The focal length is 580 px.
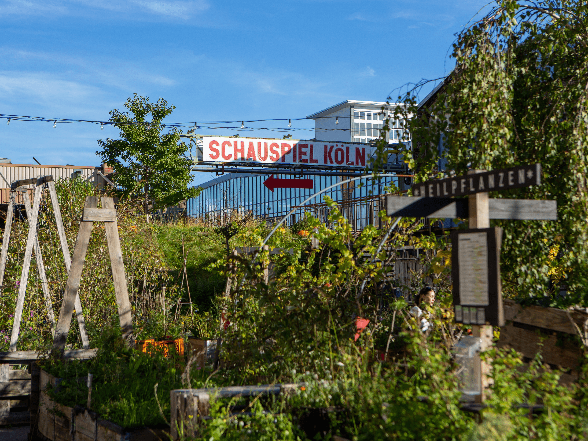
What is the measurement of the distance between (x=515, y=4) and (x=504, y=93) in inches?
33.7

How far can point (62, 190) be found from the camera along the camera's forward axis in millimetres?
11369

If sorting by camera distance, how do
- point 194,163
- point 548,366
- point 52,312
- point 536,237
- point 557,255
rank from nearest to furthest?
point 548,366
point 536,237
point 557,255
point 52,312
point 194,163

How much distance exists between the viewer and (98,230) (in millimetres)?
9254

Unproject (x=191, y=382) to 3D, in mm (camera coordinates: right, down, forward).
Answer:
(-821, 1295, 4674)

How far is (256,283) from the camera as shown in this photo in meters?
4.71

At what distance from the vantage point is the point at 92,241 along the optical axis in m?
9.02

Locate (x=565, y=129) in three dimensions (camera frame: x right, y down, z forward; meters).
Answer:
(2.25, -0.75, 4.77)

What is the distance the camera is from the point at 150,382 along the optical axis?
5.04 meters

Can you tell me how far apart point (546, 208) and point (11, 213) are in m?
7.03

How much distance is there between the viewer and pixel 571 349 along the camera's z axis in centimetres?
371

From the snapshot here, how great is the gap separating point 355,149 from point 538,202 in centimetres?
2020

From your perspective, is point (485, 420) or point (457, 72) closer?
point (485, 420)

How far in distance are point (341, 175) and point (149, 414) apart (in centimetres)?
1949

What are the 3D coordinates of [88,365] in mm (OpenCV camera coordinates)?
(-2034, 1434, 5801)

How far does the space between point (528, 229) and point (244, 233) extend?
7.31m

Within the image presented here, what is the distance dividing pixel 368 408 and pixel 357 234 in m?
6.74

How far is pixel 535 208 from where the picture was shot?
381 cm

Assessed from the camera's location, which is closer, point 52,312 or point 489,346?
point 489,346

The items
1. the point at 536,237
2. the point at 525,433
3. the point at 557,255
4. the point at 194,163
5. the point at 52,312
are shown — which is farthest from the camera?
the point at 194,163

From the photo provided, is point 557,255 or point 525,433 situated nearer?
point 525,433

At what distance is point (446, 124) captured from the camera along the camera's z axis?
5.40m

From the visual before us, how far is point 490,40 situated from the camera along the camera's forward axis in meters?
5.09
